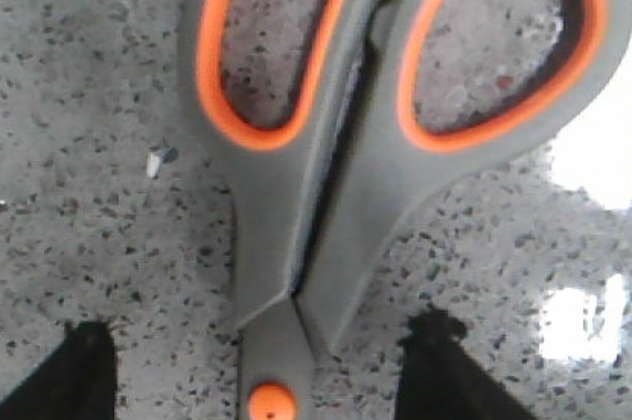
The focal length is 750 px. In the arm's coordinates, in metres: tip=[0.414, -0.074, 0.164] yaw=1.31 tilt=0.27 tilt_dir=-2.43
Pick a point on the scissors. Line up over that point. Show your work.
Scissors: pixel (325, 200)
Where the gripper would land: (293, 296)
Gap right in the image ≈ 0.005 m
Gap up in the image ≈ 0.020 m
Image right, in the arm's axes = (cos(yaw), sin(yaw)) = (cos(1.31), sin(1.31)) = (0.258, 0.966)
Image up, in the arm's axes = (-sin(yaw), cos(yaw)) = (-0.966, 0.258)
Move = gap right * image right + gap up * image up = 0.005 * (0.258, 0.966) + 0.020 * (-0.966, 0.258) = (-0.018, 0.010) m
Goal = tip + move = (0.414, -0.074) + (-0.018, 0.010) = (0.396, -0.064) m
Length of the move = sqrt((-0.018)^2 + 0.010^2) = 0.021 m
Lined up before moving (within 0.02 m)? 0.021 >= 0.02, so no
